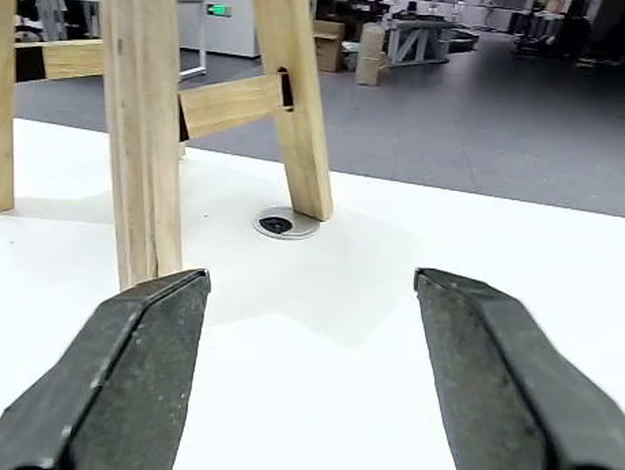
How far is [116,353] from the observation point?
0.06 m

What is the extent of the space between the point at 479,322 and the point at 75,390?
0.204 ft

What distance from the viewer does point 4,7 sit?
0.32 meters

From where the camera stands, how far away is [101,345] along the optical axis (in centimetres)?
6.2

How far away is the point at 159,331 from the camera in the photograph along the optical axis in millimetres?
73

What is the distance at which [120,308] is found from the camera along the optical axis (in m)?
0.07

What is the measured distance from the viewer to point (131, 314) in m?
0.07

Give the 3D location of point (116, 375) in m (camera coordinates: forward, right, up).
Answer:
(0.060, -0.029, -0.021)

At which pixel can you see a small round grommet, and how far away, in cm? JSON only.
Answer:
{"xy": [277, 226], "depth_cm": 37.9}

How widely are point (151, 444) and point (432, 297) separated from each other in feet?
0.20

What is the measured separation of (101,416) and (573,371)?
6.9 centimetres

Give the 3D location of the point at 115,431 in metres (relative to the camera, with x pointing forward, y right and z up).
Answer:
(0.061, -0.029, -0.029)

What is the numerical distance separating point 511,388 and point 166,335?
5.8cm

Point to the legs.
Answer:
[233, 101]

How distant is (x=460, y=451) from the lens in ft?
0.24

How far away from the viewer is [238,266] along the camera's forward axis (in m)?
0.33
